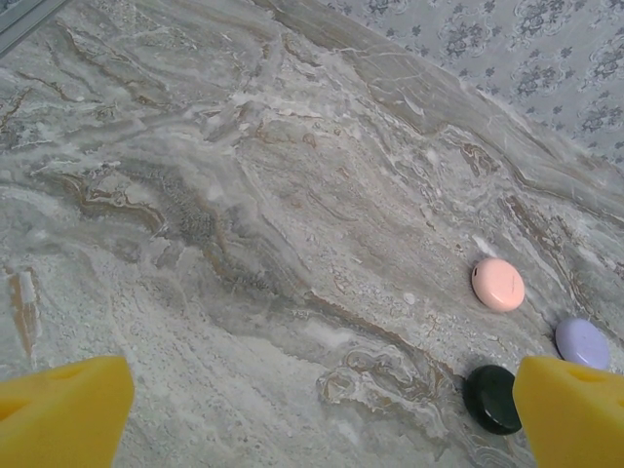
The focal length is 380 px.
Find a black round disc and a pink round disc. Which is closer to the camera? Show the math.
Black round disc: pixel (492, 398), depth ≈ 27.9 cm
Pink round disc: pixel (497, 285), depth ≈ 33.3 cm
Compare the depths: 27.9 < 33.3
Closer: black round disc
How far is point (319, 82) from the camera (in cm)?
39.9
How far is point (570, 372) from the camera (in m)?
0.076
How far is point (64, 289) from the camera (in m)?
0.229
